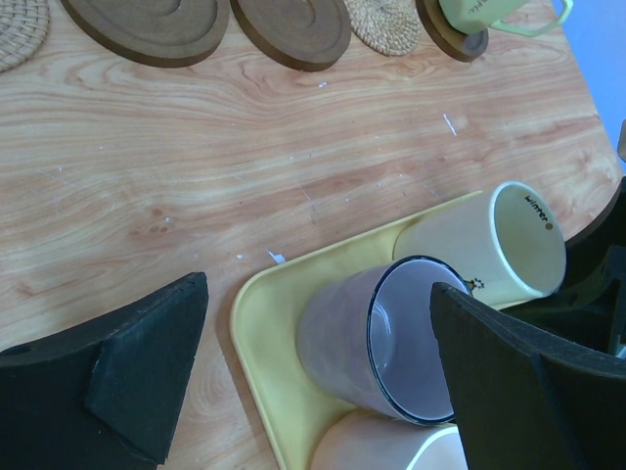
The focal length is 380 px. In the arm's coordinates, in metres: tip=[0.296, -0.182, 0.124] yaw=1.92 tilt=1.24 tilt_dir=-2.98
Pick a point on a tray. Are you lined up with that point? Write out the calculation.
Tray: pixel (296, 411)
Where the gripper would land if lowered vertically: (238, 313)
Gap right in the picture ≈ 0.048 m
Gap up in the picture ≈ -0.058 m
Picture right, in the arm's axes = (cos(yaw), sin(yaw)) = (cos(1.92), sin(1.92)) = (-0.342, 0.940)
Picture up, in the arm's axes = (-sin(yaw), cos(yaw)) = (-0.940, -0.342)
Move = gap right × picture right + gap up × picture up = 0.048 × (-0.342, 0.940) + (-0.058) × (-0.940, -0.342) = (0.038, 0.065) m
Goal = tip + move = (0.296, -0.182) + (0.038, 0.065) = (0.334, -0.117) m
Length of the move = √(0.038² + 0.065²) = 0.075 m
Lined up (within 0.02 m)? 0.075 ≥ 0.02, so no
